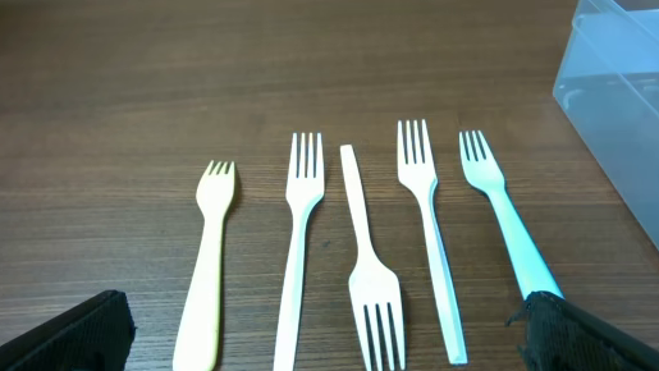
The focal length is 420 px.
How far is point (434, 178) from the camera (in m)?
0.296
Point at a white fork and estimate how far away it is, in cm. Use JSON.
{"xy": [416, 168], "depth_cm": 30.3}
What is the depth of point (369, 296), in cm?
23.0
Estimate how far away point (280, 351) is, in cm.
21.9
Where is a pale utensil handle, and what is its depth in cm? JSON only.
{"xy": [197, 337], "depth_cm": 22.2}
